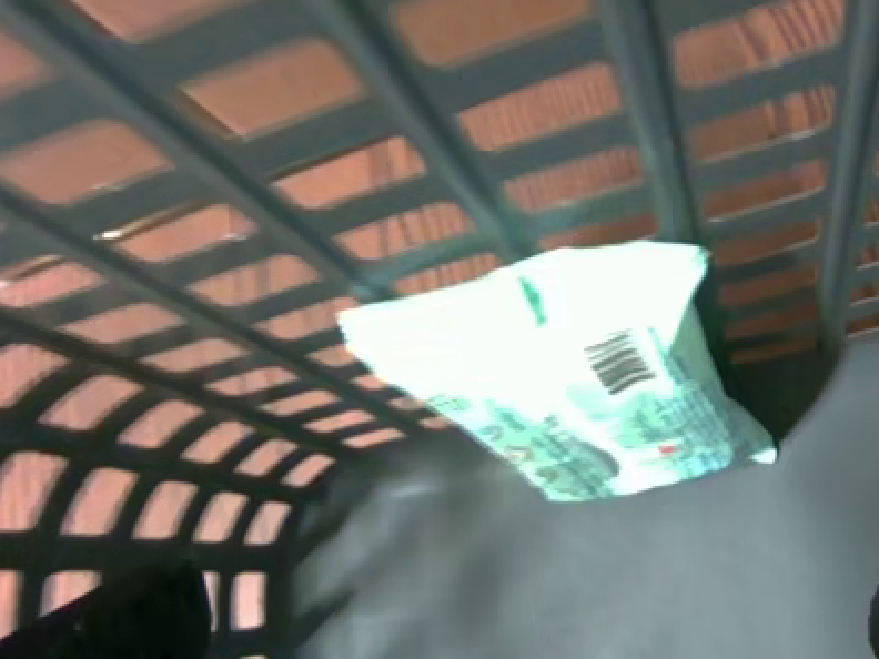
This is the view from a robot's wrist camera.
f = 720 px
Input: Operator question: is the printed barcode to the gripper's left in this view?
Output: no
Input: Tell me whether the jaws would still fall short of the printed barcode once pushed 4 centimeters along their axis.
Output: yes
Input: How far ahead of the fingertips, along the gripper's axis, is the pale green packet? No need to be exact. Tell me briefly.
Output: Approximately 7 centimeters.
